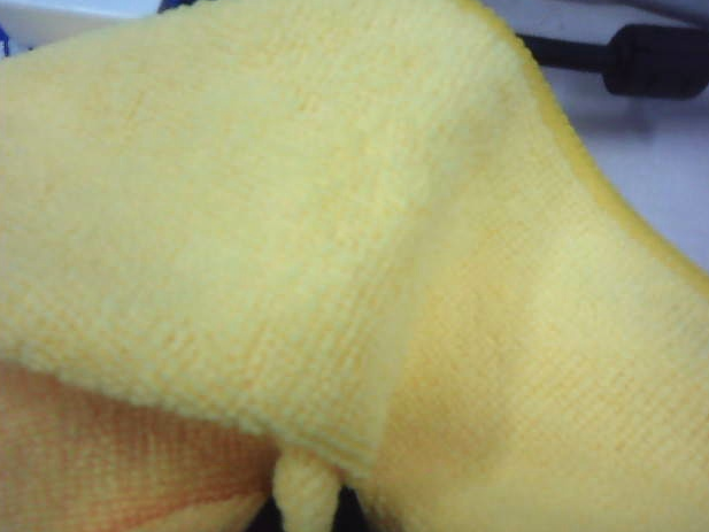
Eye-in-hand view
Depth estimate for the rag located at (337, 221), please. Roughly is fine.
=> 4 inches
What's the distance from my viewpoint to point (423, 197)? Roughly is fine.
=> 4 inches
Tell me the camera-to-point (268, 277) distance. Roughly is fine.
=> 4 inches
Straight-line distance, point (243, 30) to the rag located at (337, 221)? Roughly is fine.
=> 2 inches
